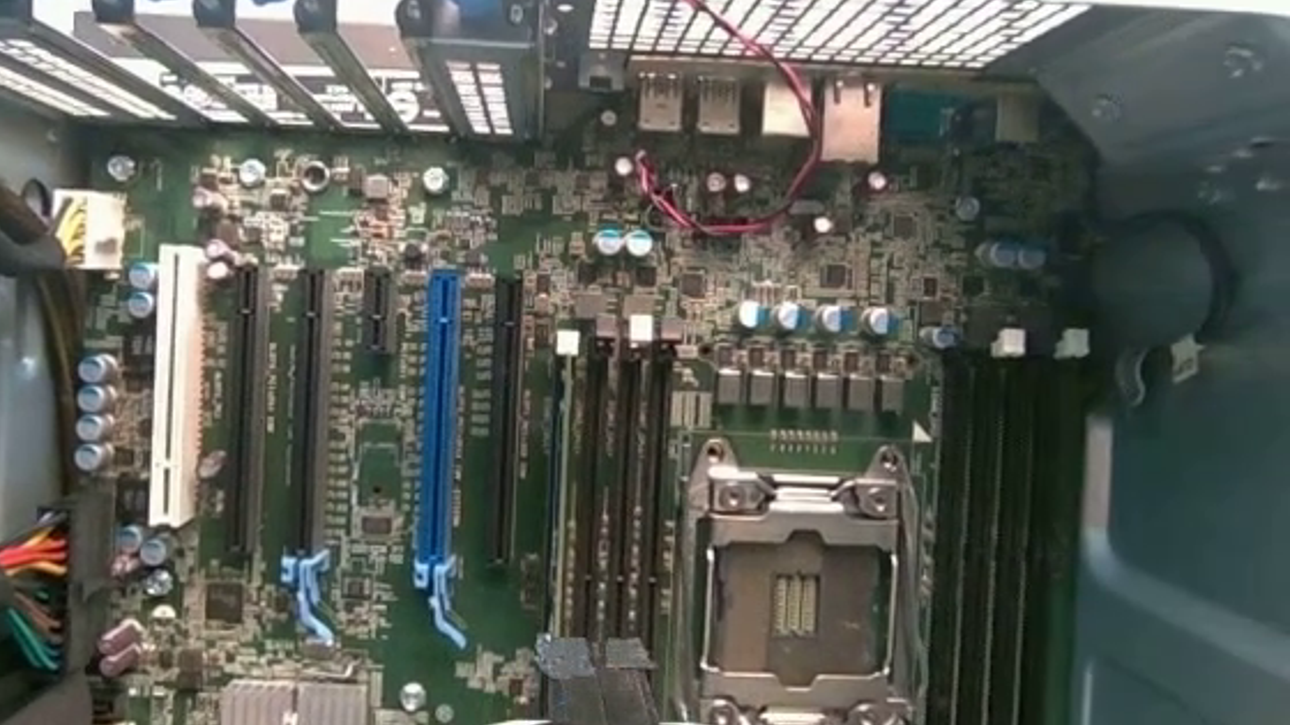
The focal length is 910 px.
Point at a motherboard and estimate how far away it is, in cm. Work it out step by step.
Pixel: (431, 408)
Endpoints: (108, 485), (944, 425)
Size in the image = sqrt((944 - 108)^2 + (485 - 425)^2) = 838 px
True size ≈ 26.8 cm
Depth = focal length * true size / size in the image = 910 * 26.8 / 838 = 29.1 cm
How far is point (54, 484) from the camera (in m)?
0.287
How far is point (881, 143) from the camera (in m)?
0.291
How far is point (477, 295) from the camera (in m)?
0.290
